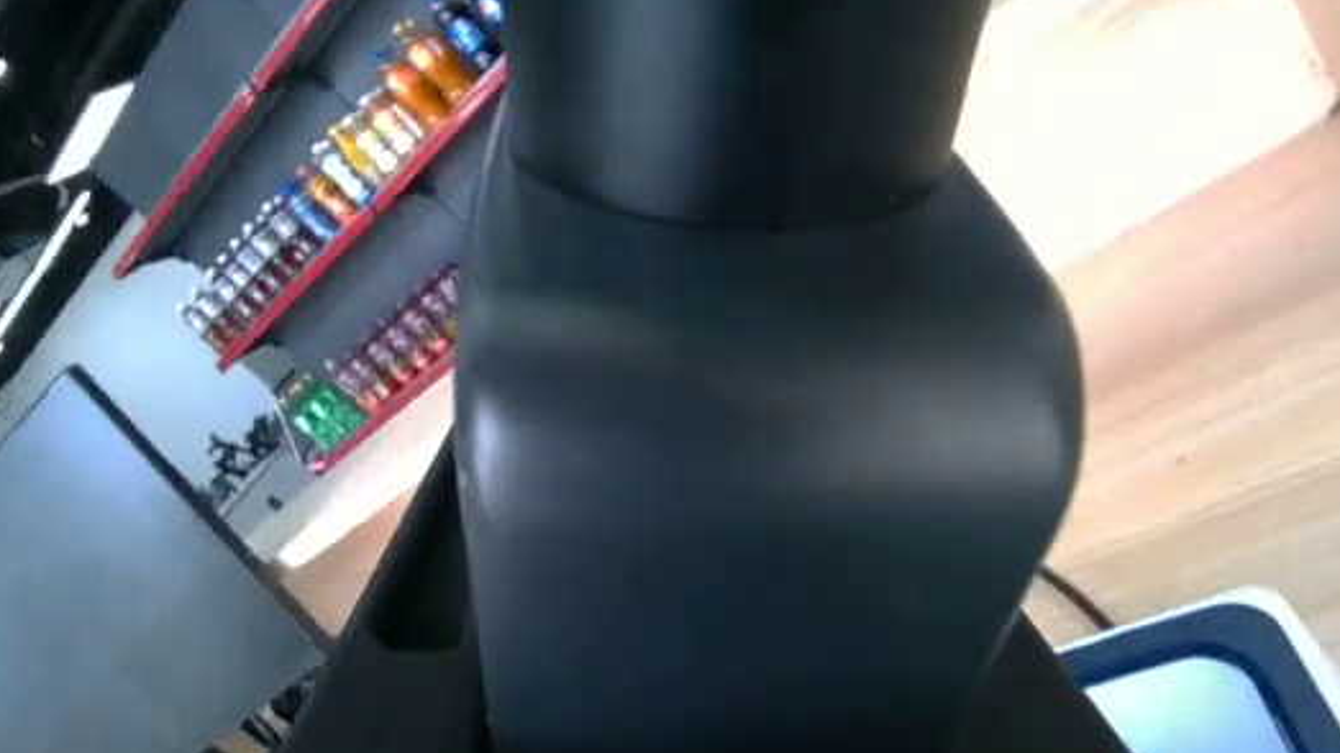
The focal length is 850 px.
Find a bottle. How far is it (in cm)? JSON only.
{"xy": [429, 49], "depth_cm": 184.1}
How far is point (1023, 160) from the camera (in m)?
0.47
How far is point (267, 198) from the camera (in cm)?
211.6
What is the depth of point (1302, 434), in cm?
32.6
